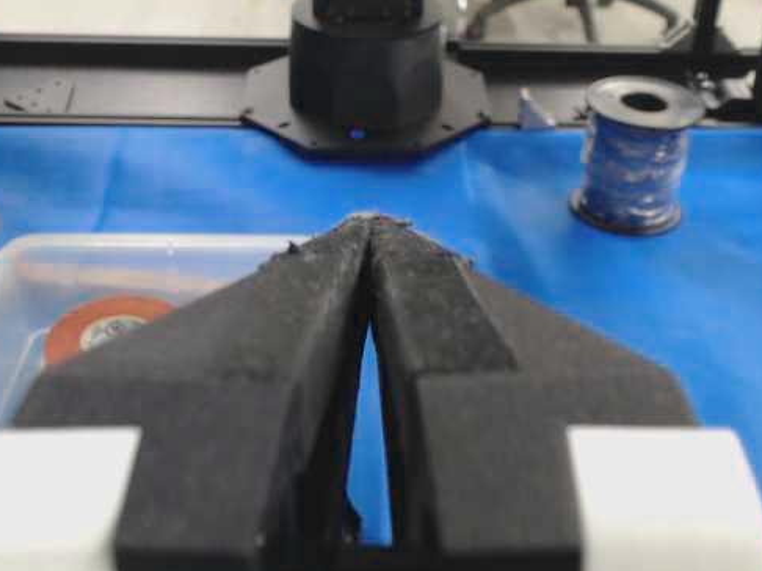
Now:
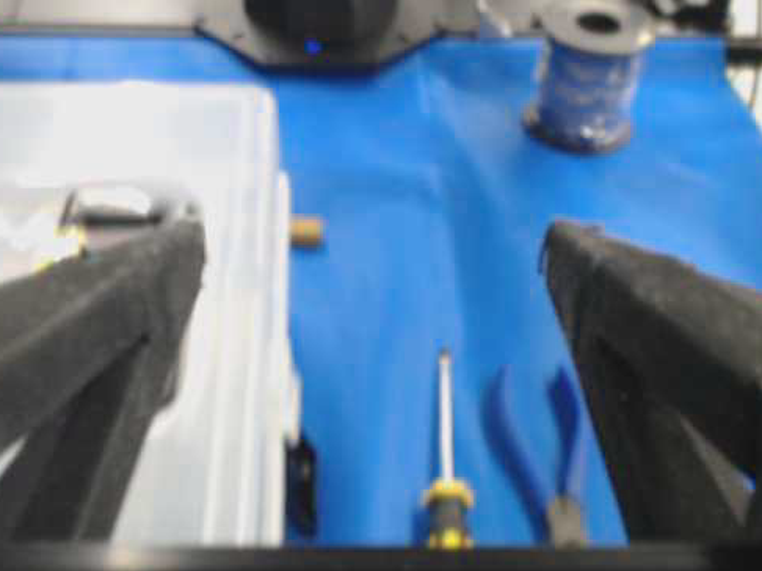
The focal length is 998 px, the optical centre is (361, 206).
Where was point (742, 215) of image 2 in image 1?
out of view
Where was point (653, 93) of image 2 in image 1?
[702, 180]
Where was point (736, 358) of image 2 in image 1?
on the gripper
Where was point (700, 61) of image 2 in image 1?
[748, 150]
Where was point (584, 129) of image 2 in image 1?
[633, 209]
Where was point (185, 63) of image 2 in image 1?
[232, 151]
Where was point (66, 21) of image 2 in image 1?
[116, 114]
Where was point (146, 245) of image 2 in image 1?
moved
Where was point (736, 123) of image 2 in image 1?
out of view
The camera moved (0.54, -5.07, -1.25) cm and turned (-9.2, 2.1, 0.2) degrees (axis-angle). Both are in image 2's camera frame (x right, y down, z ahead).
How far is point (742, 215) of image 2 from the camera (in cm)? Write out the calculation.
In image 1: out of view, so can't triangulate
Depth by eye ~ 61.5 cm
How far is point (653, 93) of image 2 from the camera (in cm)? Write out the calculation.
In image 1: (702, 180)
Lens distortion: small
With the camera's turn undone = (702, 180) rotated by (9.2, -2.1, -0.2) degrees = (667, 18)
Parallax in y = 18 - 93 = -75 px
Pixels from centre = 18 - 206 = -188 px
Depth = (focal length * move down - pixels from centre * move ahead) / parallax = (998 * (-5.07) - (-188) * (-1.25)) / (-75) = (-5059.86 - 235) / (-75) = -5294.86 / (-75) = 70.6 cm
